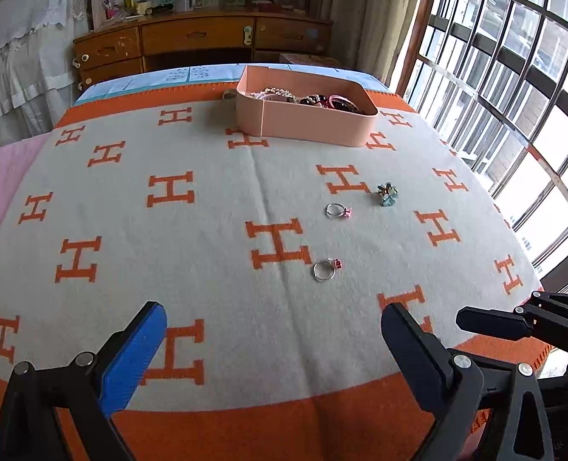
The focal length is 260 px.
**Question:** How far is the spot at pixel 168,242 from me, looking through this camera?
**Answer:** The depth is 19.2 cm.

**Question:** What is the direct line distance between the spot at pixel 386,61 and the spot at pixel 432,389?
**Answer:** roughly 87.0 cm

**Question:** Can you see whether the spot at pixel 453,190 or the spot at pixel 340,342 is farther from the camera?
**Answer:** My answer is the spot at pixel 453,190.

**Question:** The spot at pixel 179,195 to the spot at pixel 453,190, how far?
**Answer:** Roughly 32.6 cm.

**Question:** Camera-to-spot at pixel 190,239 range?
**Answer:** Roughly 19.7 cm.

**Question:** Find the distance between the spot at pixel 179,195 and the camera.
**Answer:** Estimated at 22.3 cm.

